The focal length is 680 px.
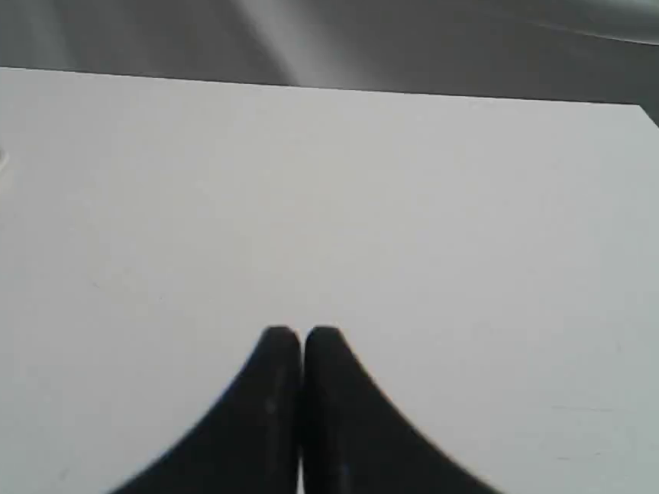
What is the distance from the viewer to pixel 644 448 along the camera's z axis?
0.33 m

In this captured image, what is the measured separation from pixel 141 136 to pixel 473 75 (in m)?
0.55

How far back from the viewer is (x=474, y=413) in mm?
336

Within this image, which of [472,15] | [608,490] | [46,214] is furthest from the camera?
[472,15]

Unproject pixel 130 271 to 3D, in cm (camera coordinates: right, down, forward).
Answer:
(-11.7, 1.4, 39.8)

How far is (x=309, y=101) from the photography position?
62.4 centimetres

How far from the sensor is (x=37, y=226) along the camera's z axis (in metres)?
0.43

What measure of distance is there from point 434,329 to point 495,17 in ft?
2.10

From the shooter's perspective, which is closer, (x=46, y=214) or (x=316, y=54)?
(x=46, y=214)

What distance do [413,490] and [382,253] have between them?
0.37m

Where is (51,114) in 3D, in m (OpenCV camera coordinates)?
(-0.231, -0.110, 0.557)

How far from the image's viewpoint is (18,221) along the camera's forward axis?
42.8 centimetres

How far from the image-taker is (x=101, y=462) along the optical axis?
0.29 m

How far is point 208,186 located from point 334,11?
0.51m

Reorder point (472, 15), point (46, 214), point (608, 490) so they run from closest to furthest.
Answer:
point (608, 490)
point (46, 214)
point (472, 15)

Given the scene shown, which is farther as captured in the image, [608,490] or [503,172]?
[503,172]

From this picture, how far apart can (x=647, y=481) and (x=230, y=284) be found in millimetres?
230

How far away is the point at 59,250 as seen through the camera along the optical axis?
1.338ft

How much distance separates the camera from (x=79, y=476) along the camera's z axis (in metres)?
0.28

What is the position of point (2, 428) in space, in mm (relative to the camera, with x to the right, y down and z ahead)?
(-145, 80, 299)

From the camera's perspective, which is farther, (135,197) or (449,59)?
(449,59)

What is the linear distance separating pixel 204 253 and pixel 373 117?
0.25 m

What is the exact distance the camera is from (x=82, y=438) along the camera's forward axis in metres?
0.30
